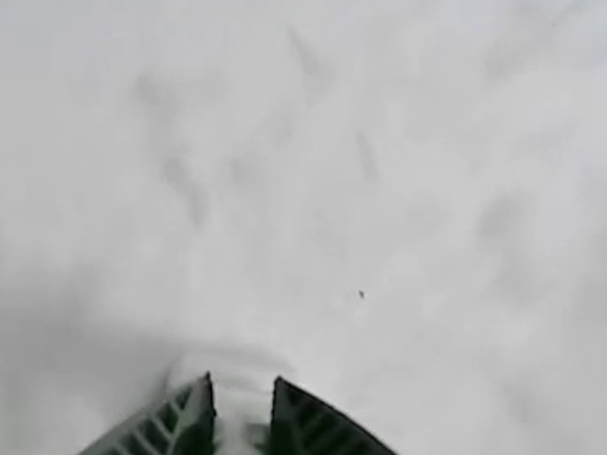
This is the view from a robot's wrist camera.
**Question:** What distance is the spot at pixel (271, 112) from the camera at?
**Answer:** 0.182 m

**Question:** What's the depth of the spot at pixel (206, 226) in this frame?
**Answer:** 0.178 m

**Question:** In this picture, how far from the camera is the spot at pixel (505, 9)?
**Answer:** 0.189 m

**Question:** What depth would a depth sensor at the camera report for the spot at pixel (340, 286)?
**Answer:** 0.180 m

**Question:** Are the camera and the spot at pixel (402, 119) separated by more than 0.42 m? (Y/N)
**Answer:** N

